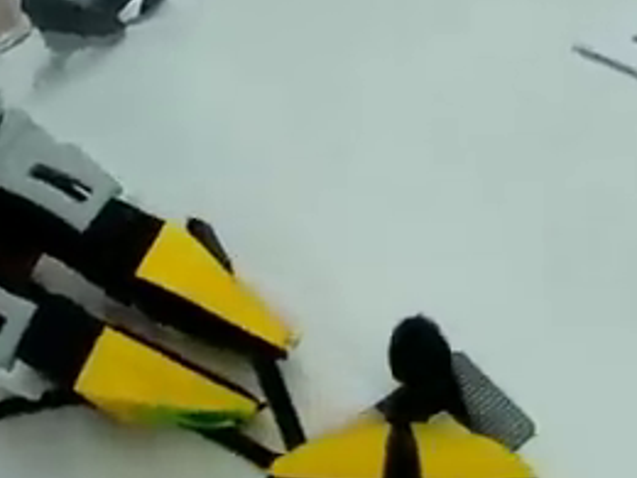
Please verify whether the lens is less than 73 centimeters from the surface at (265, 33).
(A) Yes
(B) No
A
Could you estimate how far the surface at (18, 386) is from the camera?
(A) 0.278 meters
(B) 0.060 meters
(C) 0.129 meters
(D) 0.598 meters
C
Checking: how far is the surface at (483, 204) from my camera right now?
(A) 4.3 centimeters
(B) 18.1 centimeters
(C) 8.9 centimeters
B
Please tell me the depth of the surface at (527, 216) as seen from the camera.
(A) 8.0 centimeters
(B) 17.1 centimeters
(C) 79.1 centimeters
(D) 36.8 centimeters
B
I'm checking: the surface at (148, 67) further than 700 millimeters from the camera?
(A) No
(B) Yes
A
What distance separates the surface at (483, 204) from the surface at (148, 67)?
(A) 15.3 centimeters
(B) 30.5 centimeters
B
